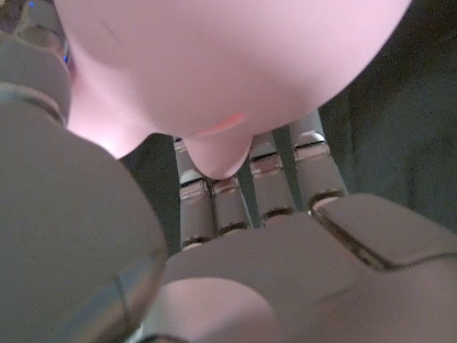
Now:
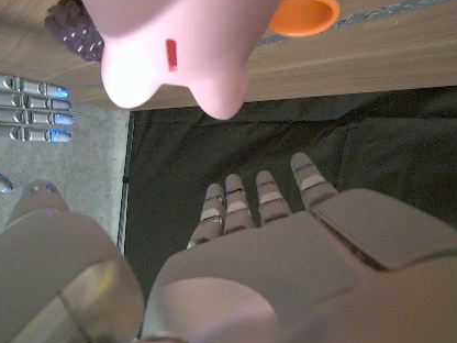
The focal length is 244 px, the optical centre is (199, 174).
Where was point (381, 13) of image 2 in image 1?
out of view
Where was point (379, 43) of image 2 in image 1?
out of view
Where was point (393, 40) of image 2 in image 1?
out of view
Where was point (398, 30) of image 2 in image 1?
out of view
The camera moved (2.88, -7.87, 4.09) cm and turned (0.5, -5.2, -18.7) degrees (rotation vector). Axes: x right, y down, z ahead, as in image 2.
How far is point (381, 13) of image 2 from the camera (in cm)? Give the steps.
Same point in image 1: out of view, so can't triangulate
Depth: about 25.3 cm
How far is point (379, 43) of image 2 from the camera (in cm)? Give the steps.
Same point in image 1: out of view, so can't triangulate
Depth: about 30.8 cm
